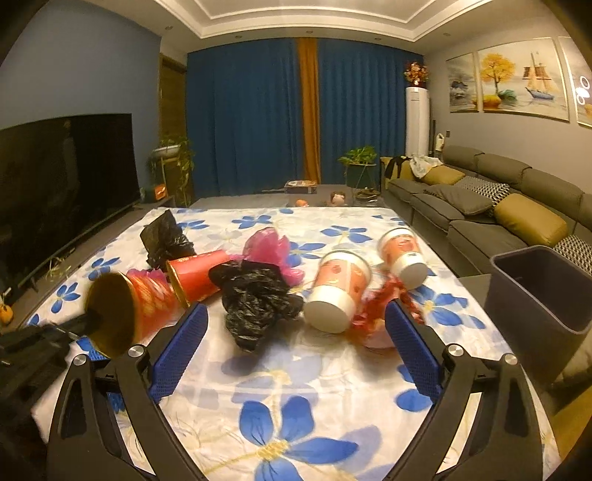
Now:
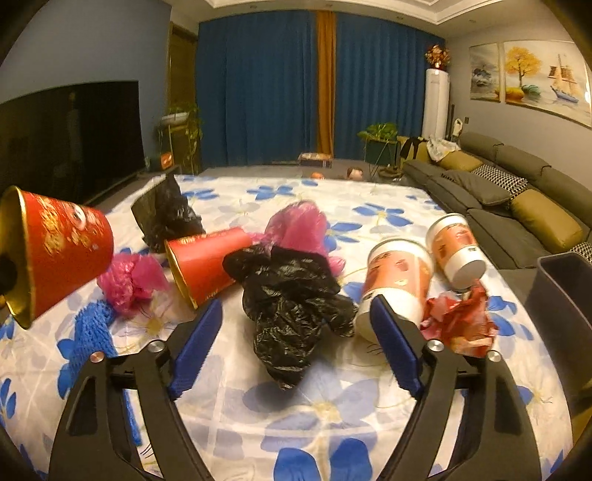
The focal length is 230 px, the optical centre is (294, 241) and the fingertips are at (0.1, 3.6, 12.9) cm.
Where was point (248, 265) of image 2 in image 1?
[226, 275]
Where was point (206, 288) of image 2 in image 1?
[197, 293]
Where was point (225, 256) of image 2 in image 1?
[210, 270]
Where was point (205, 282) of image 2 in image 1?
[196, 288]
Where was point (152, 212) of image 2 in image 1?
[156, 240]
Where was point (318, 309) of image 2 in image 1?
[271, 301]
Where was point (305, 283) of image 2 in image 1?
[263, 284]
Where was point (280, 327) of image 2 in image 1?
[243, 310]
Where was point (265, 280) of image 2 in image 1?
[236, 283]
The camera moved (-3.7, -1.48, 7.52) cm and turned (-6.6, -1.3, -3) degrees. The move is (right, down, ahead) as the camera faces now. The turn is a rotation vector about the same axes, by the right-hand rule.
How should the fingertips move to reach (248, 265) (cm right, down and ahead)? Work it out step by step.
Same point in image 1: (226, 275)
Lens distortion: small
Corrected for the turn = (226, 275) rotated by (6.6, 1.3, 3) degrees = (231, 245)
Parallax in y = 245 - 265 = -20 px
Pixels from centre = 245 - 241 = 4 px
Depth = (focal length * move down - pixels from centre * move ahead) / parallax = (230 * (-1.48) - 4 * 7.52) / (-20) = (-340.4 - 30.08) / (-20) = -370.48 / (-20) = 18.5 cm
Right of the camera = (x - centre x) * depth / focal length = (248 - 294) * 18.5 / 230 = -3.7 cm
Down from the camera = (y - centre y) * depth / focal length = (265 - 241) * 18.5 / 230 = 1.9 cm
From the fingertips = (right, down, depth) - fingertips = (-3.7, 1.9, 18.5) - (0.1, 3.6, 12.9) = (-3.8, -1.7, 5.6) cm
If I closed now, would that point be between the fingertips? no
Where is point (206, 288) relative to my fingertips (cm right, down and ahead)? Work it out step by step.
Same point in image 1: (197, 293)
Lens distortion: too large to triangulate
Depth ~ 19.9 cm
Right of the camera ~ -8.2 cm
Down from the camera ~ 4.3 cm
From the fingertips = (right, down, depth) - fingertips = (-8.2, 4.3, 19.9) - (0.1, 3.6, 12.9) = (-8.3, 0.7, 7.0) cm
If I closed now, would that point be between the fingertips? no
